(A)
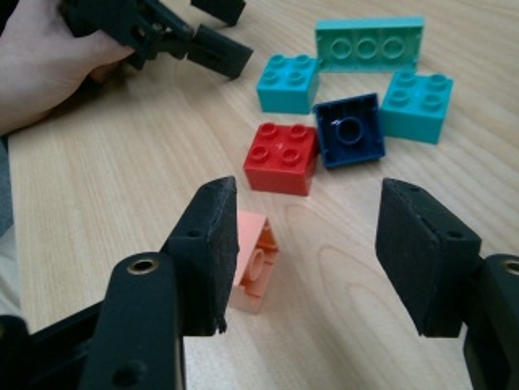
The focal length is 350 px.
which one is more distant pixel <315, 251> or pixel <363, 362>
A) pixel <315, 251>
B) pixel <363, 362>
A
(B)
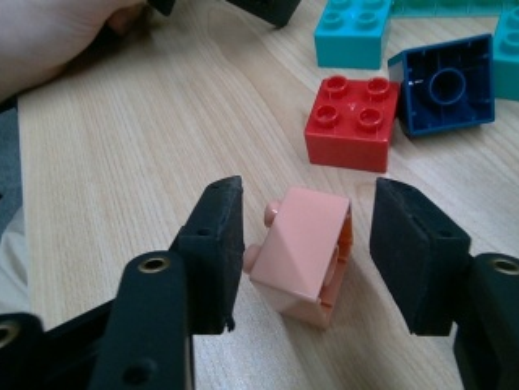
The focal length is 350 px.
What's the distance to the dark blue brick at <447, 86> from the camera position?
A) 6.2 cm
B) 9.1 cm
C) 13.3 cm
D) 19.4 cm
C
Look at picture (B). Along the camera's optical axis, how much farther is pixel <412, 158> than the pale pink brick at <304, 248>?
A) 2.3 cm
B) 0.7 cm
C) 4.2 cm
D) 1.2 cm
C
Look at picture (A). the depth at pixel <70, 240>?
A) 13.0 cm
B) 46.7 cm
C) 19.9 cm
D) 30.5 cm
C
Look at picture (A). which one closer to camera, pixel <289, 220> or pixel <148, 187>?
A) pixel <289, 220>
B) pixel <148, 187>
A
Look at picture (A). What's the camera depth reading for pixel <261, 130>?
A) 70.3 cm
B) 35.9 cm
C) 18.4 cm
C
